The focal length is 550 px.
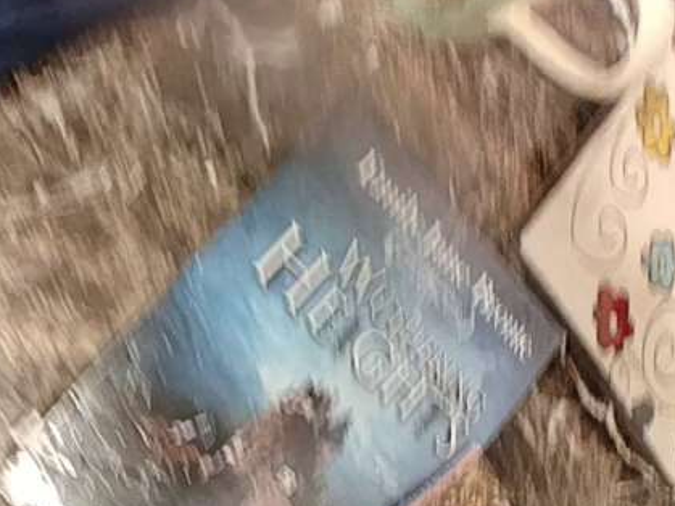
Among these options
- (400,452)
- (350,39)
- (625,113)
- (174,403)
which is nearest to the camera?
(174,403)

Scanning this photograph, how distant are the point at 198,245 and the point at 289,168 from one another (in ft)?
0.161

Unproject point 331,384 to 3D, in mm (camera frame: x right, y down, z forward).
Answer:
(-2, 51, 213)

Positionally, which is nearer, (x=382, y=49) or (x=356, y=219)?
(x=356, y=219)

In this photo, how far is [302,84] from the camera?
0.790 ft

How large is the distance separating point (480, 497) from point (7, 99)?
0.892 ft

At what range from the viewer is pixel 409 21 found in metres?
0.260

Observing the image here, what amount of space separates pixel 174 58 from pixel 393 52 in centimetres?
10.4

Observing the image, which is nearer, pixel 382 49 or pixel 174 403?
pixel 174 403

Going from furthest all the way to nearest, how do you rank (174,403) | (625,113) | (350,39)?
(625,113) → (350,39) → (174,403)

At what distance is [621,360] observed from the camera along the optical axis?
270 mm

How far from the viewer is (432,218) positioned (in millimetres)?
232

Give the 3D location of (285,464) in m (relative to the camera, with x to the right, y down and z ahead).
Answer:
(-0.019, 0.083, 0.204)

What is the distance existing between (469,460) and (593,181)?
15.7 cm

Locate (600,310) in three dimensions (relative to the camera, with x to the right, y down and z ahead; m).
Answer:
(0.140, 0.029, 0.270)

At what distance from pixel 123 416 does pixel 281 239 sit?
3.56 inches

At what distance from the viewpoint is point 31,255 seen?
200 mm

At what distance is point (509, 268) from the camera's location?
26.5 cm

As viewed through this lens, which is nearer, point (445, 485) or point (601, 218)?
point (445, 485)

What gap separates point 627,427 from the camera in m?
0.272

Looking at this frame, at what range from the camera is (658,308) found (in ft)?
0.950

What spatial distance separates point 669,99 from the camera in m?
0.304

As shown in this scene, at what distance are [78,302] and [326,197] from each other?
0.109 m
